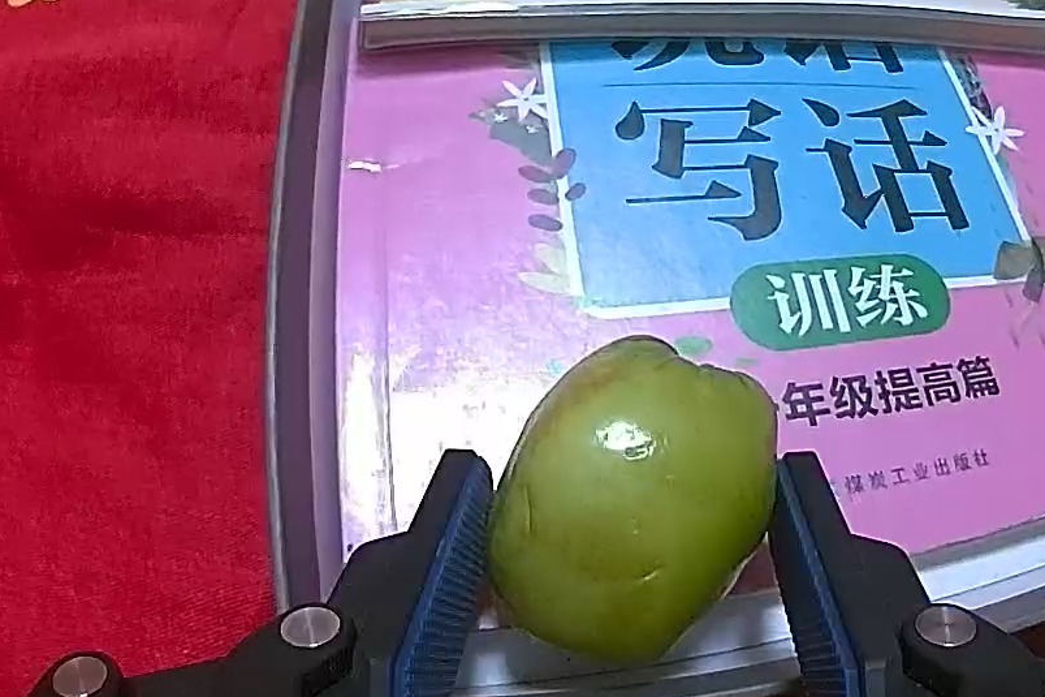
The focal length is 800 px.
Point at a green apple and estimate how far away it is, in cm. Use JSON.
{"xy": [631, 516], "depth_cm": 9.9}
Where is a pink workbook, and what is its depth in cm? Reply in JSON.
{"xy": [759, 272], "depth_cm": 16.9}
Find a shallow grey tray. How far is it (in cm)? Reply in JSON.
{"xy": [297, 209], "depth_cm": 13.2}
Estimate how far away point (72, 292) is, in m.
0.145
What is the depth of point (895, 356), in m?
0.163
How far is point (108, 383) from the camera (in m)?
0.136
